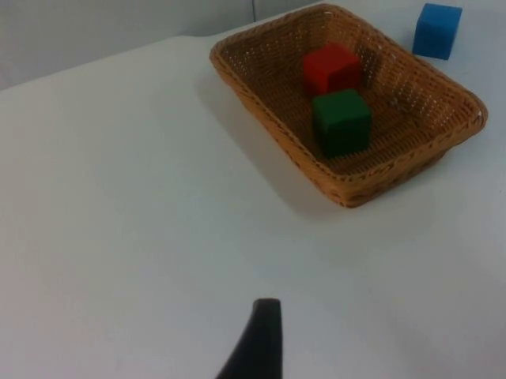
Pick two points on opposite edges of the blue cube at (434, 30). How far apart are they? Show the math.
Real size ≈ 5.0 cm
Edges: (415, 27), (455, 35)
Size in pixels = √((455 − 415)² + (35 − 27)²) = 41 px
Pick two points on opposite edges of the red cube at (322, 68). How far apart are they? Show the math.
Real size ≈ 6.6 cm
Edges: (303, 72), (359, 62)
Size in pixels = √((359 − 303)² + (72 − 62)²) = 57 px
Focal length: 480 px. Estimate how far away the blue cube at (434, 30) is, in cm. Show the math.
Depth = focal length × real size / size in pixels = 480 × 5.0 / 41 = 58.5 cm
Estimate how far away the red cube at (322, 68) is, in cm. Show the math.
Depth = focal length × real size / size in pixels = 480 × 6.6 / 57 = 55.6 cm
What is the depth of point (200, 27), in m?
0.748
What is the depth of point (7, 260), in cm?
48.9
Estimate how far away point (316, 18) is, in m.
0.641
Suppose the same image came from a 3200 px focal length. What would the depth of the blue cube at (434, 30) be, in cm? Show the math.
Depth = focal length × real size / size in pixels = 3200 × 5.0 / 41 = 390.2 cm
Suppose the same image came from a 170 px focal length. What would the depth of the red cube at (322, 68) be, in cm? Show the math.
Depth = focal length × real size / size in pixels = 170 × 6.6 / 57 = 19.7 cm
